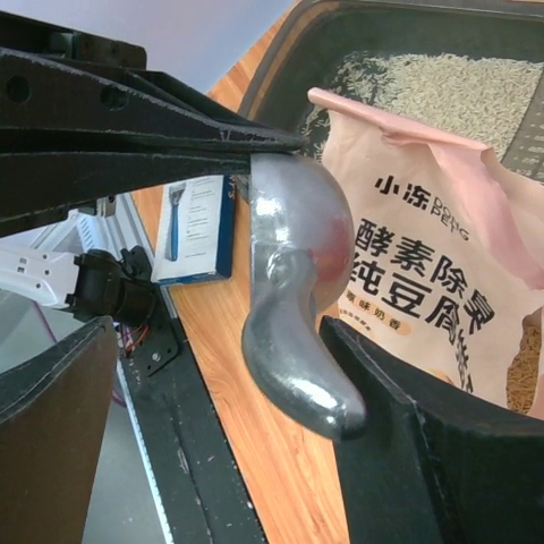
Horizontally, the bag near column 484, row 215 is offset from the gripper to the right.
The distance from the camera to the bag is 20.4 centimeters.
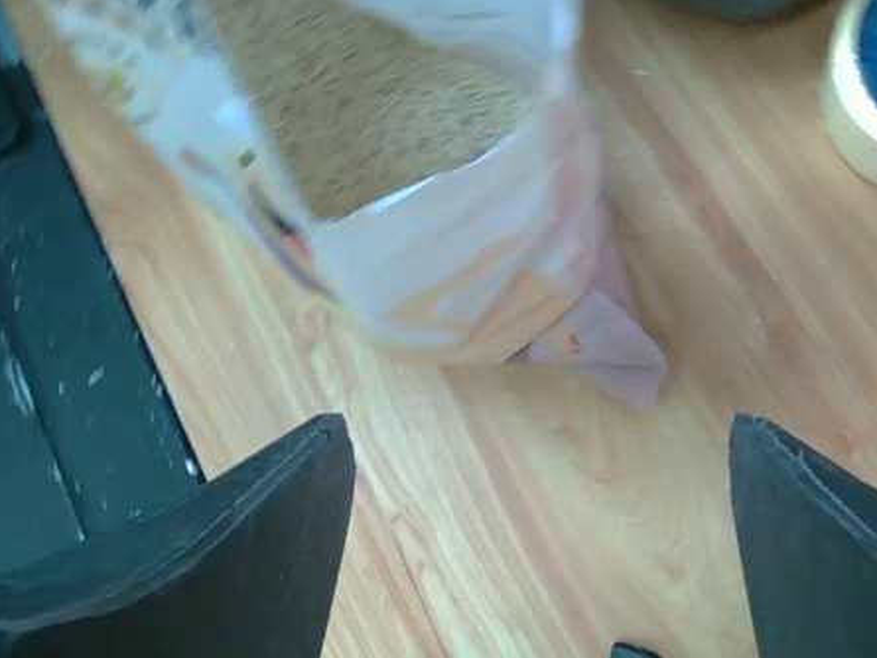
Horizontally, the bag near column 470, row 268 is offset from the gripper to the left.
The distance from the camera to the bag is 25.6 centimeters.
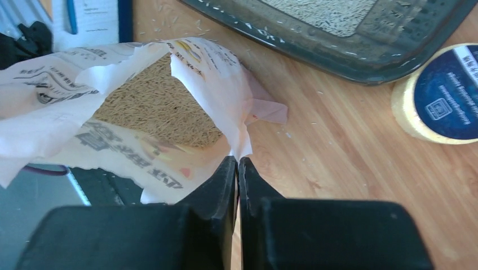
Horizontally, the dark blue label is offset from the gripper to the right.
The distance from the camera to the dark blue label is 24.6 centimeters.
